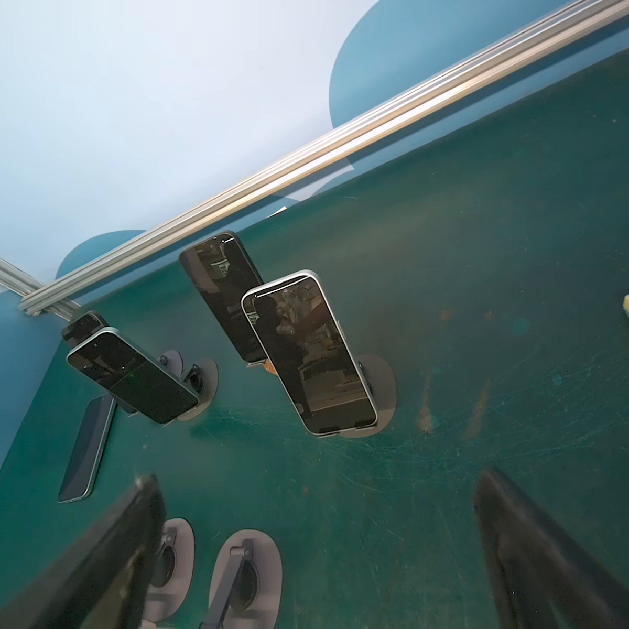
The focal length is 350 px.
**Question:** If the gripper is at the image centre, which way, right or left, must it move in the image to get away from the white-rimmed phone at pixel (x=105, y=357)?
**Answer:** Right

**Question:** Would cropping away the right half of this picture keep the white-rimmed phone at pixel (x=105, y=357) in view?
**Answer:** Yes

